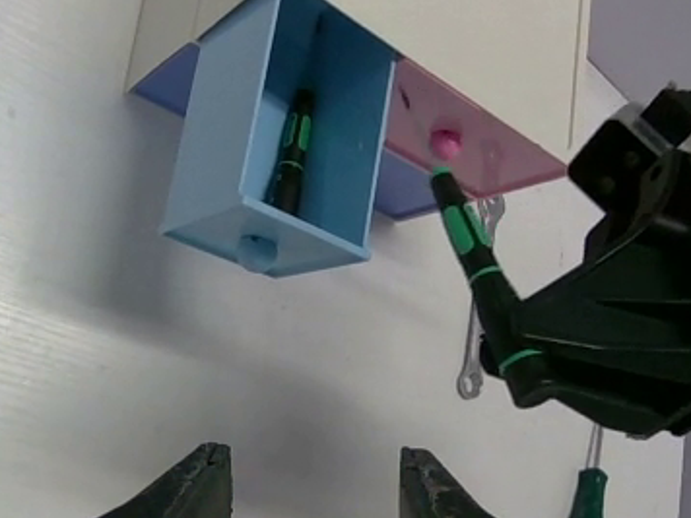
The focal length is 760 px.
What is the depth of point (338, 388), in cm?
54.4
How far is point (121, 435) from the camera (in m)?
0.437
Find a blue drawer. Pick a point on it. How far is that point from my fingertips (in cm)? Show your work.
Where the fingertips would meet: at (313, 462), depth ≈ 14.9 cm
Blue drawer: at (249, 107), depth ≈ 32.8 cm
Forward = object depth − fingertip depth = 32.8 − 14.9 = 17.9 cm
Right of the fingertips ≈ -3.4 cm
Down from the fingertips ≈ -13.2 cm
Total distance = √(forward² + right² + down²) = √(17.9² + (-3.4)² + (-13.2)²) = 22.5 cm
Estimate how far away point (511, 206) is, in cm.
69.1
